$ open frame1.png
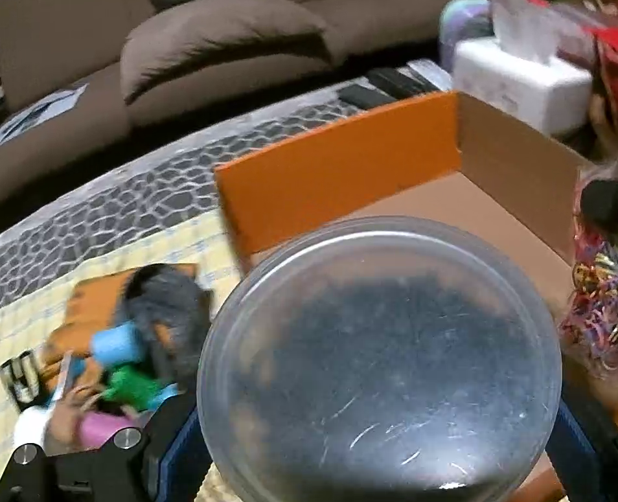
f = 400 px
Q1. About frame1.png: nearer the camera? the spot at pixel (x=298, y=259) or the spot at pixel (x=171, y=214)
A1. spot at pixel (x=298, y=259)

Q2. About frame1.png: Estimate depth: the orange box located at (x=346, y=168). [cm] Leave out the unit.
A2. 34.2

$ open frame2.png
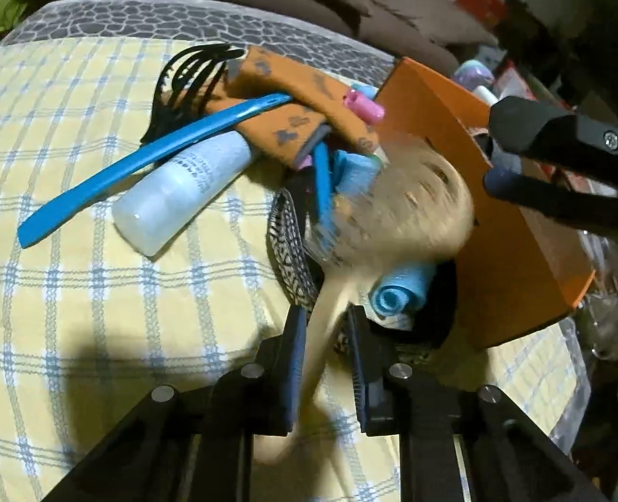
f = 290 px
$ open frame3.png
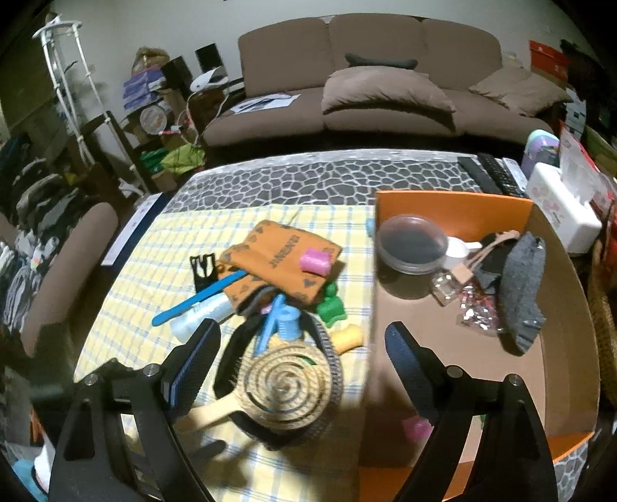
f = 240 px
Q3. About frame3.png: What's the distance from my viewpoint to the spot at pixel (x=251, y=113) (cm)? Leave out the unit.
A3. 91.8

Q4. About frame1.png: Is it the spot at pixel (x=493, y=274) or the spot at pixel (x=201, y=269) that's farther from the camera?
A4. spot at pixel (x=201, y=269)

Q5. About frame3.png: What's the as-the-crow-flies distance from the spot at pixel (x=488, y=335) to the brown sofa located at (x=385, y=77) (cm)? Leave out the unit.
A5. 92.3

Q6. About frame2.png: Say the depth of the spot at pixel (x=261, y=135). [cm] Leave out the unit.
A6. 16.8

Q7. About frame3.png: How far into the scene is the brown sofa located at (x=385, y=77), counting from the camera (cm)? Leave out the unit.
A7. 68.2

